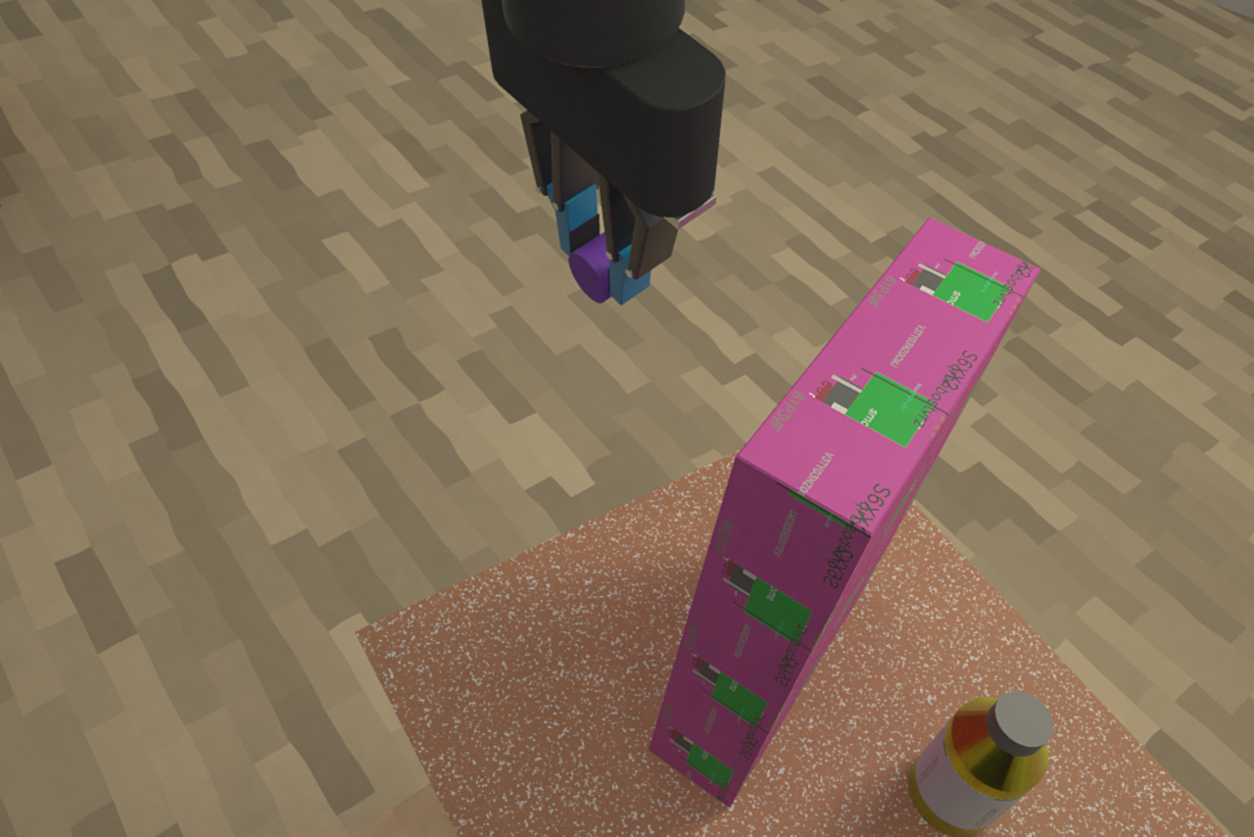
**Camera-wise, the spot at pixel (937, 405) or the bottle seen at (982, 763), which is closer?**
It's the spot at pixel (937, 405).

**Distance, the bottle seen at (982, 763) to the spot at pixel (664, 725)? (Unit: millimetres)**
Roughly 169 millimeters in a straight line.

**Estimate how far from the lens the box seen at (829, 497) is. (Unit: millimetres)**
Depth: 361 millimeters.

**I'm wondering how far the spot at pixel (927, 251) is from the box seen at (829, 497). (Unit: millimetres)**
I'd say 157 millimeters.

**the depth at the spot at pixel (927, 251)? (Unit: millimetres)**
It's roughly 457 millimeters from the lens.

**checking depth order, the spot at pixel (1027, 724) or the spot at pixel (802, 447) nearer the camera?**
Going with the spot at pixel (802, 447).

